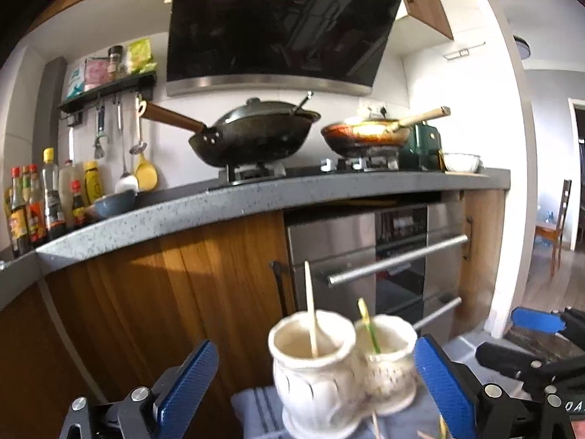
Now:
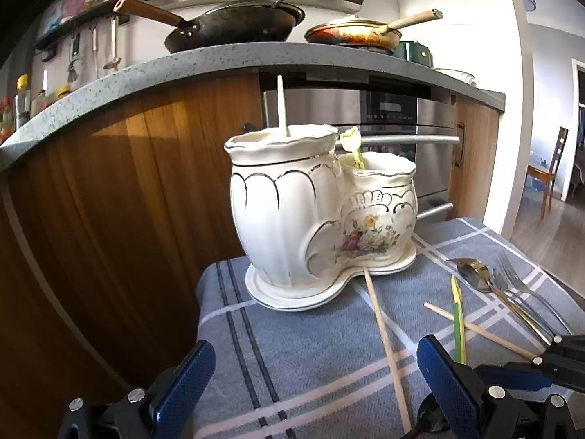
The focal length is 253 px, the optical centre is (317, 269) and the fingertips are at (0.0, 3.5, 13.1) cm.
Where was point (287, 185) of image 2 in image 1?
[319, 388]
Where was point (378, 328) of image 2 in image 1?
out of view
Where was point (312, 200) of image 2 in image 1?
[336, 392]
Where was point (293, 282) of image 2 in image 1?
[320, 429]
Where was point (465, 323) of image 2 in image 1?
out of view
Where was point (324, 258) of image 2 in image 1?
[342, 412]
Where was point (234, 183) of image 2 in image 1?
[278, 373]
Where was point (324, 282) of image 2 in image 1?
[342, 424]
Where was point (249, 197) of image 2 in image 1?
[291, 388]
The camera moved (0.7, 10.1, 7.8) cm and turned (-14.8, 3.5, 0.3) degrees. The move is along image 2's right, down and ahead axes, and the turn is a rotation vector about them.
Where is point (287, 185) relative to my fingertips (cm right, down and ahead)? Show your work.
Same point in image 1: (319, 388)
Lens distortion: too large to triangulate
Estimated depth ≈ 15.2 cm
Right of the camera ≈ -1.9 cm
Down from the camera ≈ -5.3 cm
Offset = (right, down, depth) - fingertips = (-1.9, -5.3, 15.2) - (0.0, 3.5, 13.1) = (-1.9, -8.8, 2.1) cm
Between the fingers? no
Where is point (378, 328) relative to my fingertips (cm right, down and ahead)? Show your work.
Same point in image 1: out of view, so can't triangulate
Estimated depth ≈ 21.0 cm
Right of the camera ≈ 5.2 cm
Down from the camera ≈ 5.1 cm
Offset = (right, down, depth) - fingertips = (5.2, 5.1, 21.0) - (0.0, 3.5, 13.1) = (5.2, 1.6, 7.9) cm
Between the fingers? no
